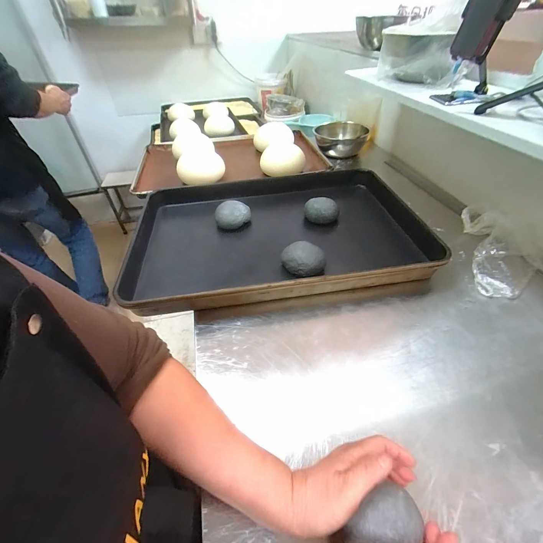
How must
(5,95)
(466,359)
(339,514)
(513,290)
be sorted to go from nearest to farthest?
1. (339,514)
2. (466,359)
3. (513,290)
4. (5,95)

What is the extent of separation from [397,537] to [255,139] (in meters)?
1.058

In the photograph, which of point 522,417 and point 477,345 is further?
point 477,345

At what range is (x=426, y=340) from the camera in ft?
1.436

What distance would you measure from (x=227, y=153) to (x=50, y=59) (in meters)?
1.489

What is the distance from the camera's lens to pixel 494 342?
429 mm

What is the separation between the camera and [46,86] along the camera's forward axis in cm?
119.3

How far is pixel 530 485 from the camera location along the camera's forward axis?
305 mm

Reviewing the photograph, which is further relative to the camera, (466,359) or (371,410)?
(466,359)

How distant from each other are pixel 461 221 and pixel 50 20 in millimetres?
2203

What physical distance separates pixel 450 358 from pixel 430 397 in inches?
3.02

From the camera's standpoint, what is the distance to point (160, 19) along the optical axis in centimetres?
144.2

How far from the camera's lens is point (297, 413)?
0.377 metres

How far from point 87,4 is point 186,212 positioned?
5.185 ft

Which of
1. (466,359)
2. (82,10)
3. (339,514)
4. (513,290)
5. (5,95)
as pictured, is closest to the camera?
(339,514)

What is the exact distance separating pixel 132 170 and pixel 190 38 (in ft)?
3.065

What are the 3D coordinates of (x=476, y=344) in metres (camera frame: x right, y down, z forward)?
(0.317, 0.113, 0.430)

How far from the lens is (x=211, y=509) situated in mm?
295

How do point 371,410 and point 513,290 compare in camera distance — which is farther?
point 513,290

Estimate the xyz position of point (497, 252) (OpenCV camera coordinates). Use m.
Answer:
(0.439, -0.038, 0.541)

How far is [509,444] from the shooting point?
0.332 m

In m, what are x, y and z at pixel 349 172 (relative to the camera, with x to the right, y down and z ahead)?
(0.214, -0.271, 0.765)

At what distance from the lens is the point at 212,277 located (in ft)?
1.876
